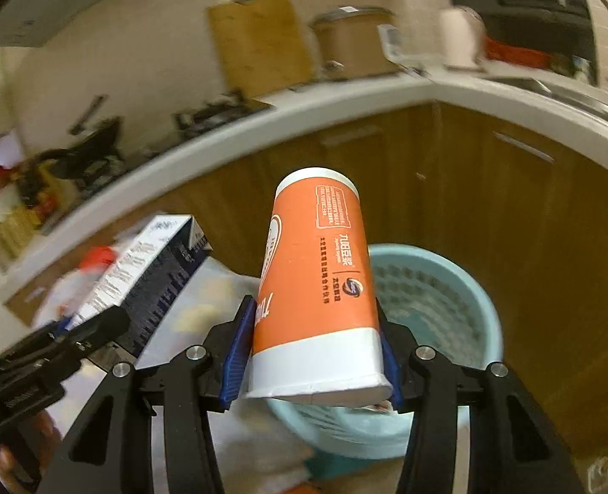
Looking at point x=526, y=142 and point x=123, y=393, the one further back is point x=526, y=142.
Looking at point x=394, y=247 and point x=503, y=331, the one further back is point x=503, y=331.
Looking at point x=378, y=105 and point x=186, y=121, the one further back is point x=186, y=121.
The camera depth at point x=131, y=355 is 0.130m.
distance from point x=394, y=247 to point x=131, y=355 is roughly 0.324m
